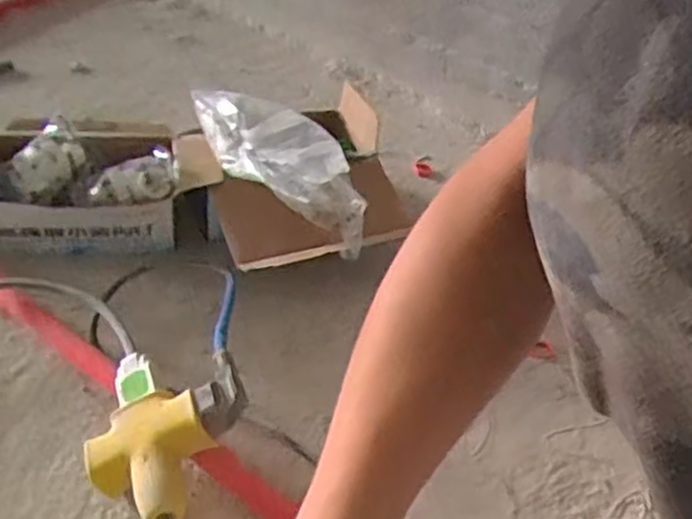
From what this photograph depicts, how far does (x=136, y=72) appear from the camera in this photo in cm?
97.8

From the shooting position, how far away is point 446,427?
0.394 metres

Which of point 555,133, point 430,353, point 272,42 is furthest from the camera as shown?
point 272,42

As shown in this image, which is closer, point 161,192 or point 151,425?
point 151,425

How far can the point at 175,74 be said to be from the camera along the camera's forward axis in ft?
3.304

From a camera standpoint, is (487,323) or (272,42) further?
(272,42)

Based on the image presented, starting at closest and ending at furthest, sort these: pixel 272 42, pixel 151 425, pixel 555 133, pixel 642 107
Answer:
pixel 642 107 < pixel 555 133 < pixel 151 425 < pixel 272 42

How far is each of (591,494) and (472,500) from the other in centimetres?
9.4

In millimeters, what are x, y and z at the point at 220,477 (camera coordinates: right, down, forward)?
(-90, 158, 536)

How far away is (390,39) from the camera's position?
96.8 cm

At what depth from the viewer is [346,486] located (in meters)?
0.371

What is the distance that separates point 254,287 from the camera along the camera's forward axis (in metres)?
0.647

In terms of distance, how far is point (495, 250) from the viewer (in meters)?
0.379

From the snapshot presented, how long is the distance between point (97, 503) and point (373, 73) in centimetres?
68.1

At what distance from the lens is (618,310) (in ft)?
0.596

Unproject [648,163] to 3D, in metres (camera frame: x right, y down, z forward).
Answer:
(0.063, -0.020, 0.153)

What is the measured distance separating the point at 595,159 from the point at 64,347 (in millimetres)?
542

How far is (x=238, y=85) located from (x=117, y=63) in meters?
0.163

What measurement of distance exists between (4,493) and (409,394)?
32.2 cm

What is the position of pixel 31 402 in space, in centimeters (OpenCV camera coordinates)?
(-24.7, 11.2, 58.3)

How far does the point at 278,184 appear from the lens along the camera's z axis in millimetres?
626

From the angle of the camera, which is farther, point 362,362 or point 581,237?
point 362,362

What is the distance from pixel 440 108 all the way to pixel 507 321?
63.2cm
